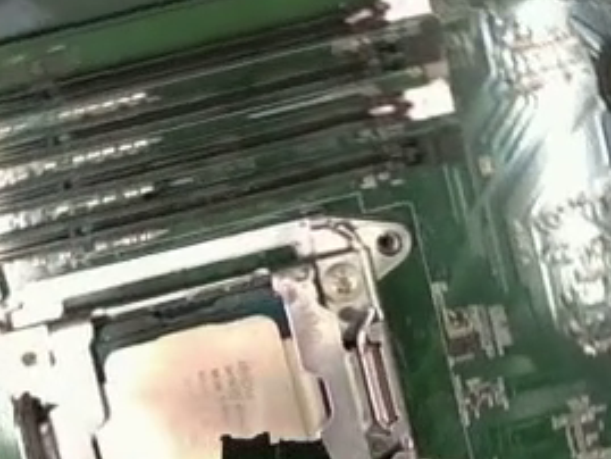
In this picture, how far from the camera is the socketed cpu at (203,382)?
Roughly 7.8 inches.
Range to the point at (475,92)?
Roughly 8.0 inches.
From where this photo was taken, how far away is the point at (198,446)?
Roughly 7.8 inches.
Depth estimate for the point at (1,416), please.
Roughly 8.0 inches.
What's the z-distance of the point at (17,378) from the camera?
Roughly 7.8 inches.
Where along the depth axis is the point at (312,362), counting from the camera?
Roughly 7.9 inches.
Could you work out the distance between the point at (17,378) and the socketed cpu at (203,382)?
Roughly 1.6 inches.
Please tell me the depth of the point at (178,119) as seen from the camera.
Roughly 7.8 inches.
